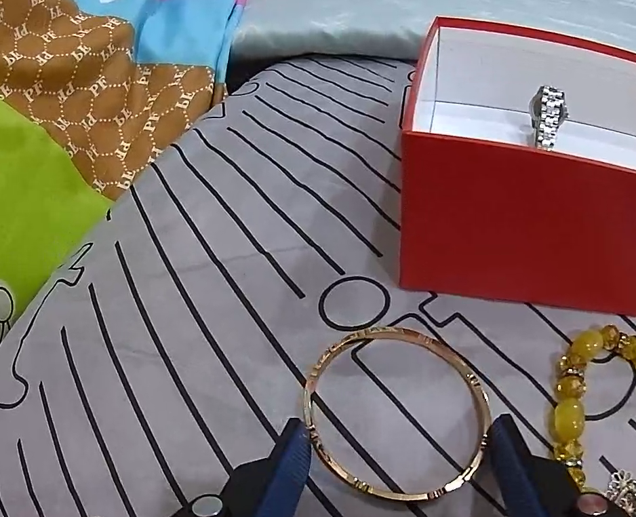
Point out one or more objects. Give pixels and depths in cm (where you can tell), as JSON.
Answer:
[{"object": "open red box", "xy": [601, 227], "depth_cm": 10.8}, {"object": "yellow bead bracelet", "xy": [573, 412]}, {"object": "silver watch", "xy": [548, 115], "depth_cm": 21.0}, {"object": "gold bangle", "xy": [334, 354]}]

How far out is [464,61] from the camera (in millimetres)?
245

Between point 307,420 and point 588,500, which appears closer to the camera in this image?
point 588,500

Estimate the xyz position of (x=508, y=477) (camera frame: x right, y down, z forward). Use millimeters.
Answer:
(45, 53, 84)

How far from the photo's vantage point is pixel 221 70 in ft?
1.13

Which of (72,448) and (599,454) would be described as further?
(72,448)

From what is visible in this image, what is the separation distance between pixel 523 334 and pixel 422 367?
0.04 m

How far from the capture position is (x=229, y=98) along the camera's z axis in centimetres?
30.8

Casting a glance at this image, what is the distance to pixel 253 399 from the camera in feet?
0.43

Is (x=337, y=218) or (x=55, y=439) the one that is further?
(x=337, y=218)

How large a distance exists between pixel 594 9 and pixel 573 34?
0.892ft

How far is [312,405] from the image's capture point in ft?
0.42

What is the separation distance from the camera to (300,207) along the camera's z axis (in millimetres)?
196

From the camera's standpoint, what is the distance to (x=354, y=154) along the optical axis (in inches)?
8.88

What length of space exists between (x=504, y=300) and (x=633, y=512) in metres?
0.09

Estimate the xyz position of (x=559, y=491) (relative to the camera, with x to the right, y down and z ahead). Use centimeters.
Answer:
(4.8, 4.7, 6.5)

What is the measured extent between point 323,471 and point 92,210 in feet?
0.81

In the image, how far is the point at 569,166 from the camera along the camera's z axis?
9.8cm
